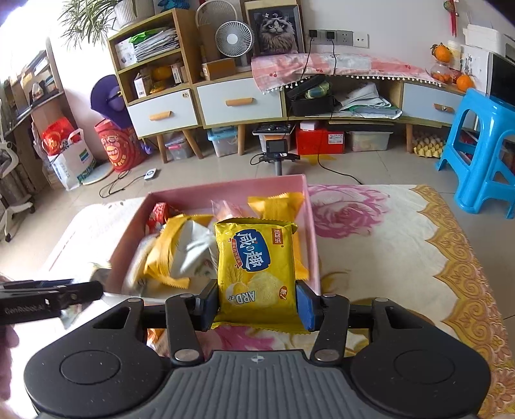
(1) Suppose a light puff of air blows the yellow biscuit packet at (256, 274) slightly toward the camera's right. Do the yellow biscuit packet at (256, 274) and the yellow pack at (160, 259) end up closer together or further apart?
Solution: Further apart
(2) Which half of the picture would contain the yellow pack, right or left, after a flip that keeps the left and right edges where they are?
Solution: Left
